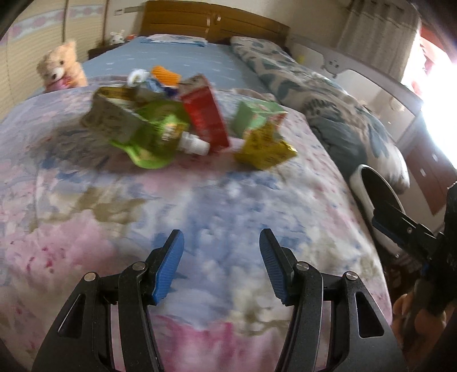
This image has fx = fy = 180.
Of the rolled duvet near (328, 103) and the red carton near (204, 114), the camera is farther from the rolled duvet.
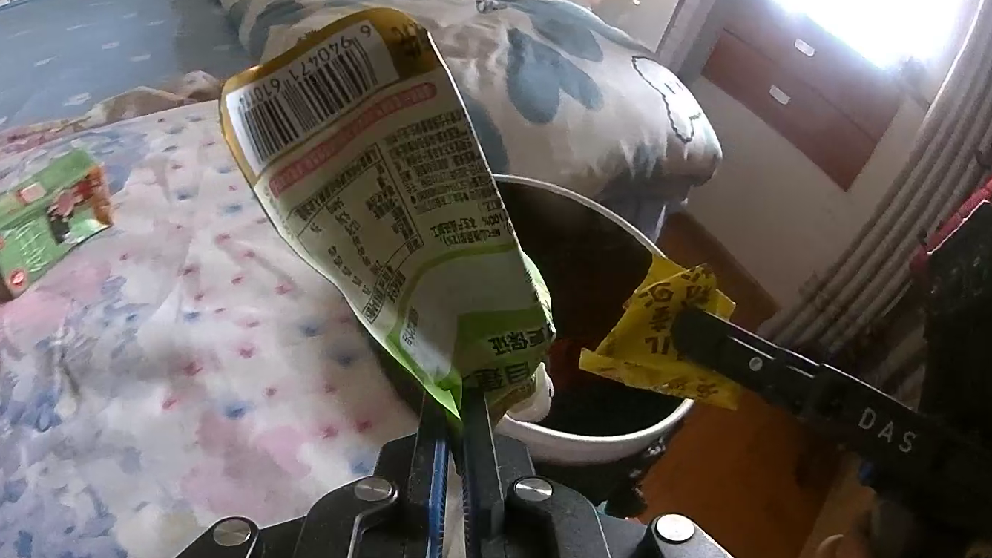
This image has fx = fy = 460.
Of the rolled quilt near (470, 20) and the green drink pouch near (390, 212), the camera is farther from the rolled quilt.
